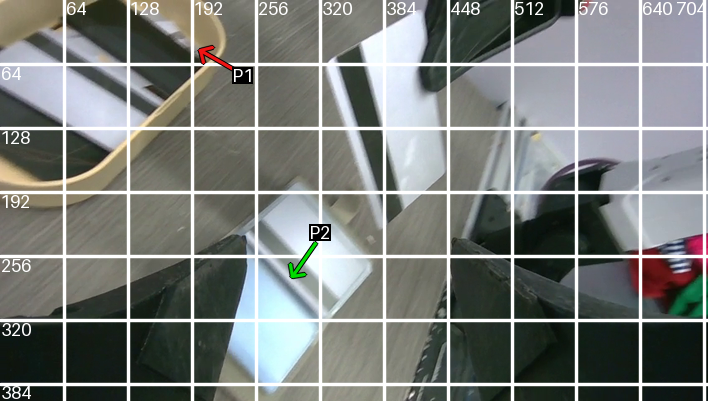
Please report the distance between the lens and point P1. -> Roughly 0.301 meters.
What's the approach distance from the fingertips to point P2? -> Estimated 0.048 meters.
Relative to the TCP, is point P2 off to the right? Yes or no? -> no
